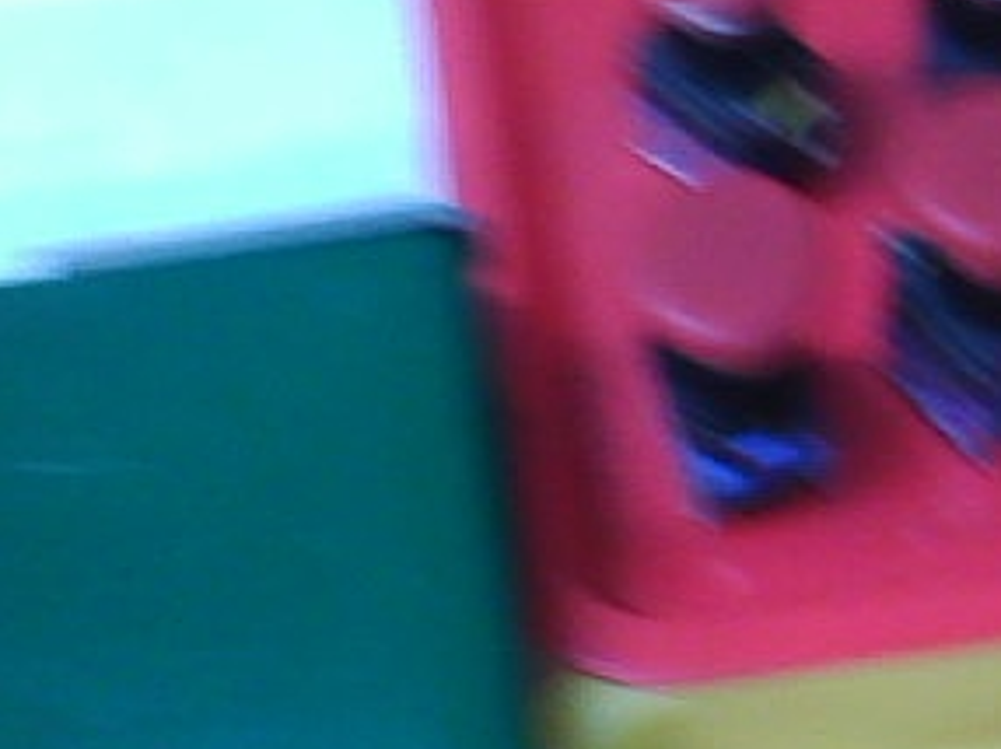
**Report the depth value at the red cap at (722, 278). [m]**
0.304 meters

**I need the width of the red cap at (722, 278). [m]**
0.031 meters

